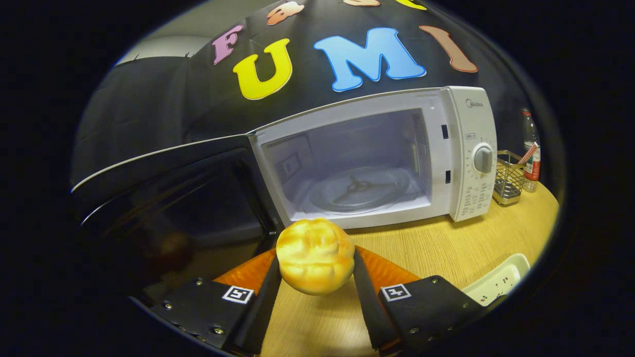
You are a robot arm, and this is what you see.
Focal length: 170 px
What depth would a depth sensor at the camera report for point <245, 95>? Reply in plain English. -> Estimated at 60.3cm.
Which is closest to the camera between point <426, 219> and point <338, 66>? Reply in plain English. -> Point <426, 219>.
How much distance lies between point <245, 95> and point <315, 274>, point to point? Reply in plain English. -> The distance is about 77.0cm.
